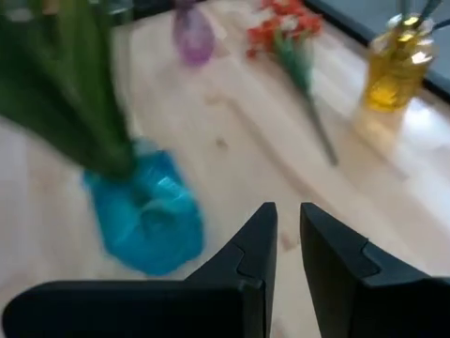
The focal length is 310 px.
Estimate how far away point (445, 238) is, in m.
0.279
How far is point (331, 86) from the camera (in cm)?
41.9
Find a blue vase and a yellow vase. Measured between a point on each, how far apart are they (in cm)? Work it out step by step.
Blue vase: pixel (149, 219), depth ≈ 20.2 cm
Yellow vase: pixel (403, 51), depth ≈ 32.7 cm
Gap in the image plane ≈ 27.7 cm
Depth gap = 32.7 - 20.2 = 12.5 cm
Straight-line distance = sqrt(gap in the image plane^2 + depth gap^2) = sqrt(27.7^2 + 12.5^2) = 30.4 cm
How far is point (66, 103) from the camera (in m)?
0.135
